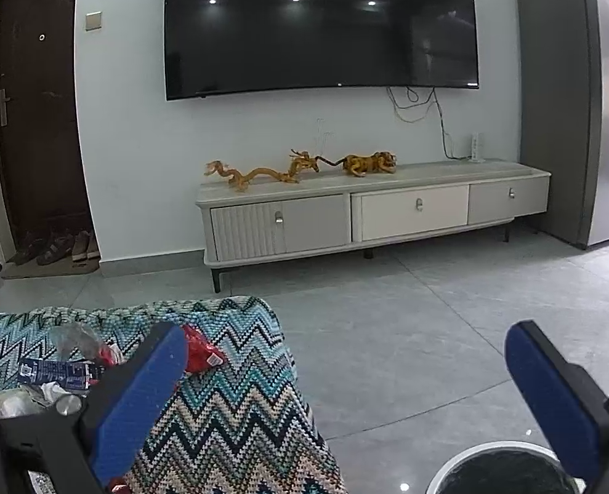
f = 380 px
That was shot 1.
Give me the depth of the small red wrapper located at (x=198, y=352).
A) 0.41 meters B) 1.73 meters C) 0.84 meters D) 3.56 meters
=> A) 0.41 meters
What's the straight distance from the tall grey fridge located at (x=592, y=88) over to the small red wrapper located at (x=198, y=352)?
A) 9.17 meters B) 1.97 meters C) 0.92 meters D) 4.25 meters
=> B) 1.97 meters
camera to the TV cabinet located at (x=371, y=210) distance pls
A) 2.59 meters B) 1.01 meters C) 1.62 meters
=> C) 1.62 meters
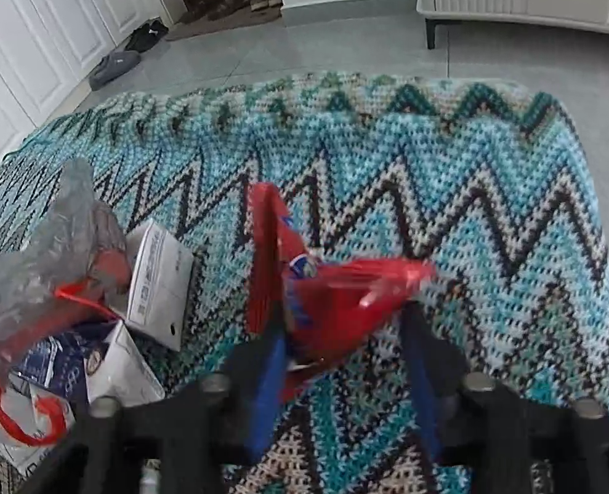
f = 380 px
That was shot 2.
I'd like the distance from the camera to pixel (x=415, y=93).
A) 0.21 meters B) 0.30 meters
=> A) 0.21 meters
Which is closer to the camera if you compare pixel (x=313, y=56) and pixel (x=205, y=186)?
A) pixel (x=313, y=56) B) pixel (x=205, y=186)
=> B) pixel (x=205, y=186)
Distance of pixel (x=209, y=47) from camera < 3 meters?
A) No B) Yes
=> B) Yes
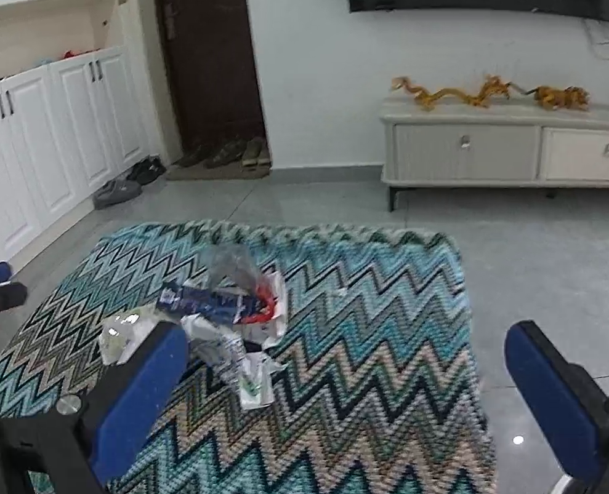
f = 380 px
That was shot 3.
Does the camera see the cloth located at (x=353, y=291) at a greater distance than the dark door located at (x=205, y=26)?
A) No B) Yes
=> A) No
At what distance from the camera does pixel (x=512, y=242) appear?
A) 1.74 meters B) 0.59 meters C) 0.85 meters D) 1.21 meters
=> D) 1.21 meters
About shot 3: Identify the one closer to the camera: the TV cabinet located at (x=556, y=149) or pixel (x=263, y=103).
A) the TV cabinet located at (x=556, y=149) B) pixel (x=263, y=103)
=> A) the TV cabinet located at (x=556, y=149)
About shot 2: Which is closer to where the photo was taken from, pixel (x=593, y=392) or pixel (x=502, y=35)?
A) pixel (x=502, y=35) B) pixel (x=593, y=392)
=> B) pixel (x=593, y=392)
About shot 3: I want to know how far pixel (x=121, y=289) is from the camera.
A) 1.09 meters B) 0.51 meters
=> B) 0.51 meters
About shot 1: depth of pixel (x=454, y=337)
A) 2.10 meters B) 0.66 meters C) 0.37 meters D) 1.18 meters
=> D) 1.18 meters
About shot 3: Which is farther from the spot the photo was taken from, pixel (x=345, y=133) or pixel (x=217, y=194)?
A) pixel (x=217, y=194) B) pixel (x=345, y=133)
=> A) pixel (x=217, y=194)
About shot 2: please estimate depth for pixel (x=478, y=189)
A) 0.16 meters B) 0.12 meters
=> A) 0.16 meters
